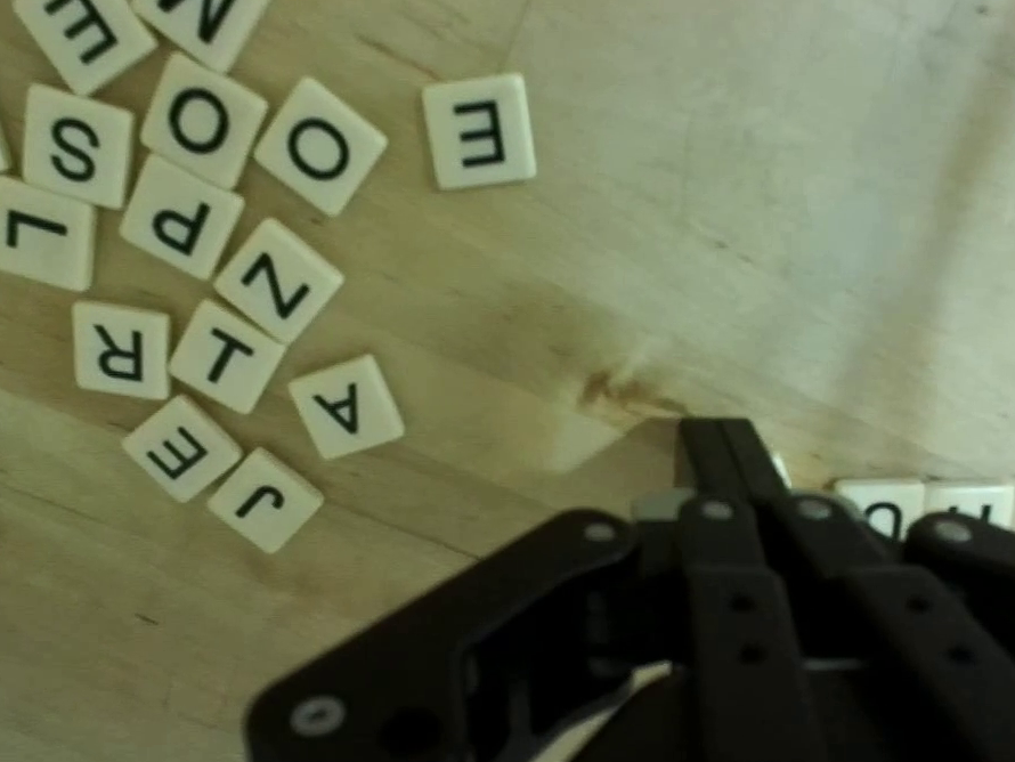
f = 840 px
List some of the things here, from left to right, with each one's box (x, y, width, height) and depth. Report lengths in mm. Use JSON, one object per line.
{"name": "blank white tile", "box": [23, 84, 112, 126], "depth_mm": 156}
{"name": "blank white tile", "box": [72, 301, 99, 99], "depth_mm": 170}
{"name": "blank white tile", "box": [120, 155, 124, 126], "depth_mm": 161}
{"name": "blank white tile", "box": [123, 396, 119, 107], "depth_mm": 178}
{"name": "blank white tile", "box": [141, 54, 127, 135], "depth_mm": 154}
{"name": "blank white tile", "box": [170, 300, 115, 113], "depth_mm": 170}
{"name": "blank white tile", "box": [209, 449, 115, 104], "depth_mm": 182}
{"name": "blank white tile", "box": [214, 219, 130, 125], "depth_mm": 164}
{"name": "blank white tile", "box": [254, 79, 134, 138], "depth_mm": 155}
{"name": "blank white tile", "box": [290, 355, 115, 105], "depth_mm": 174}
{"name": "blank white tile", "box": [422, 74, 115, 116], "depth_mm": 154}
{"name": "blank white tile", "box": [833, 478, 93, 59], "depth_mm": 178}

